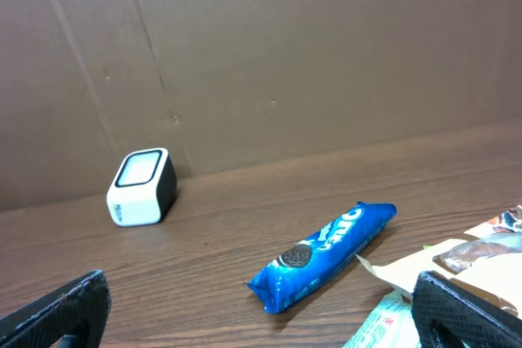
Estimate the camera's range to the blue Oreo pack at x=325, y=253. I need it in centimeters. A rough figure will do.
32
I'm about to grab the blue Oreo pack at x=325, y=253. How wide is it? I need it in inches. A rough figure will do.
2
